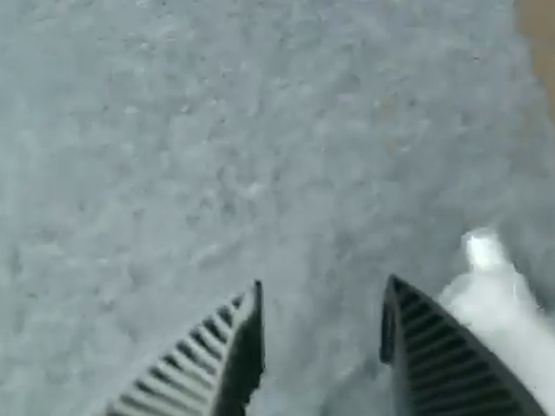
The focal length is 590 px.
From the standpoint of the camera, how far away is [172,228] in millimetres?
257

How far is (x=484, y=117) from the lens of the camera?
0.848 feet

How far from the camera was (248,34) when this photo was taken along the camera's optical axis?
11.53 inches

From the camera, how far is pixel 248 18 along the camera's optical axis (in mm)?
297

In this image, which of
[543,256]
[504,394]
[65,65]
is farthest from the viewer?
[65,65]

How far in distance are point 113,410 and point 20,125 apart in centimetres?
22.9

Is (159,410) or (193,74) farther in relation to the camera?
(193,74)

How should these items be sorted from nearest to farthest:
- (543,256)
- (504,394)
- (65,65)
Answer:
(504,394) → (543,256) → (65,65)

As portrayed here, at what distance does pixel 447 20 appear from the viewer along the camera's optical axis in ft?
0.93

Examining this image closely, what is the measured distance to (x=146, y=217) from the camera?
0.26 m

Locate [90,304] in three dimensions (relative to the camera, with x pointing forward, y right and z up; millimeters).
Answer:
(249, -77, -40)

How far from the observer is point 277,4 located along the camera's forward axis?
29.9 centimetres

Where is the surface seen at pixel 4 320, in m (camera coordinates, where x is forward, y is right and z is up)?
(0.252, -0.112, -0.046)

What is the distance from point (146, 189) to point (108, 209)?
0.060 feet

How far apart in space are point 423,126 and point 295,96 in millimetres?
61

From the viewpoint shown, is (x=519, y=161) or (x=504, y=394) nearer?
(x=504, y=394)

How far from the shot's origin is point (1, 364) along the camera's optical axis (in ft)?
0.81

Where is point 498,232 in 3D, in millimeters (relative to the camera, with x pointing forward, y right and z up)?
(237, 92, -10)

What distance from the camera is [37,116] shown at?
28.9 centimetres

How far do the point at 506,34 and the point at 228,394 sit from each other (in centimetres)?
24.1

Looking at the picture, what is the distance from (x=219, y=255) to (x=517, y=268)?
123 millimetres

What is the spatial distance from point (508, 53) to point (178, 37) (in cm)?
16.1

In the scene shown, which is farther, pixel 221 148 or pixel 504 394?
pixel 221 148
